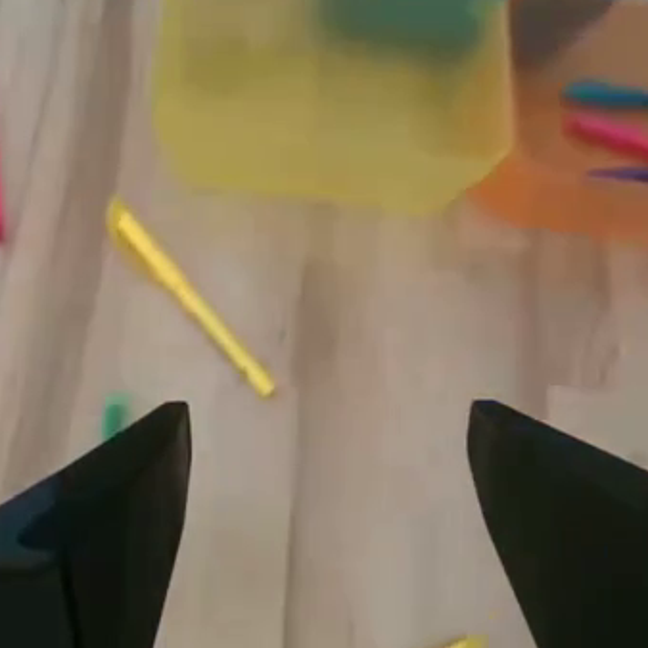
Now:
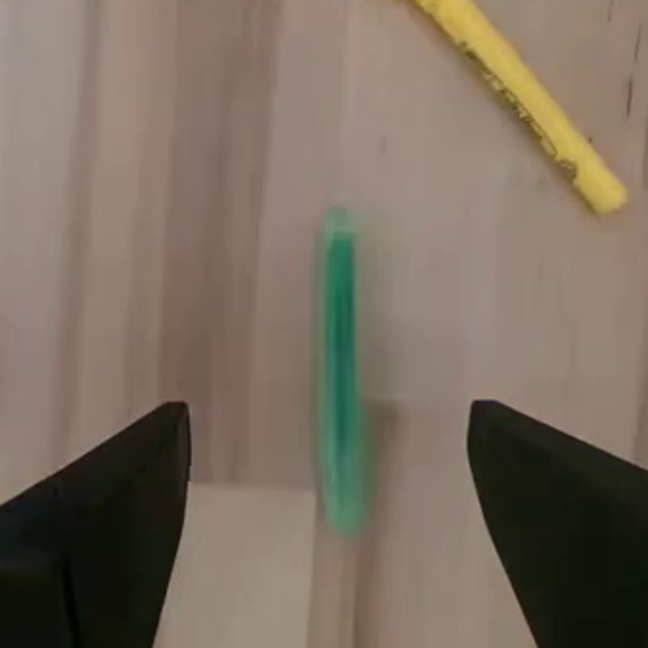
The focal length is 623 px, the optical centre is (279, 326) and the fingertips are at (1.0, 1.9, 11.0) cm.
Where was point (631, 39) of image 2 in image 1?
[282, 310]
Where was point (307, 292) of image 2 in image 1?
[94, 436]
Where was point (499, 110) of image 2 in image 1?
[209, 343]
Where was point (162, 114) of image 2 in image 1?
[26, 340]
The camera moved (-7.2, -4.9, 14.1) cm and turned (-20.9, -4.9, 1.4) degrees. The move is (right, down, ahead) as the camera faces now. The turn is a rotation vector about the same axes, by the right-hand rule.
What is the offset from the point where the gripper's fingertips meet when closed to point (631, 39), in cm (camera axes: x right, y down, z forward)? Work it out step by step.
Match in image 1: (282, 310)
Lens distortion: small
With the camera's turn undone = (282, 310) rotated by (20.9, 4.9, -1.4) degrees = (335, 68)
Shift in x = 335 - 631 = -296 px
Pixels from centre = 335 - 279 = 56 px
Depth = (focal length × move right - pixels from centre × move ahead) / shift = (623 × (-7.2) - 56 × 14.1) / (-296) = (-4485.6 - 789.6) / (-296) = -5275.2 / (-296) = 17.8 cm
Right of the camera ≈ 10.2 cm
Down from the camera ≈ -8.3 cm
Offset = (right, down, depth) - fingertips = (10.2, -8.3, 17.8) - (1.0, 1.9, 11.0) = (9.2, -10.2, 6.8) cm
Between the fingers? no
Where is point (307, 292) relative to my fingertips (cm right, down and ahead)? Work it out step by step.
Match in image 1: (94, 436)
Lens distortion: small
With the camera's turn undone = (94, 436) rotated by (20.9, 4.9, -1.4) degrees = (151, 210)
Shift in x = 151 - 307 = -156 px
Pixels from centre = 151 - 279 = -128 px
Depth = (focal length × move right - pixels from centre × move ahead) / shift = (623 × (-7.2) - (-128) × 14.1) / (-156) = (-4485.6 - (-1804.8)) / (-156) = -2680.8 / (-156) = 17.2 cm
Right of the camera = (x - centre x) × depth / focal length = (307 - 279) × 17.2 / 623 = 0.8 cm
Down from the camera = (y - centre y) × depth / focal length = (292 - 326) × 17.2 / 623 = -0.9 cm
Offset = (right, down, depth) - fingertips = (0.8, -0.9, 17.2) - (1.0, 1.9, 11.0) = (-0.2, -2.8, 6.2) cm
Between the fingers? no
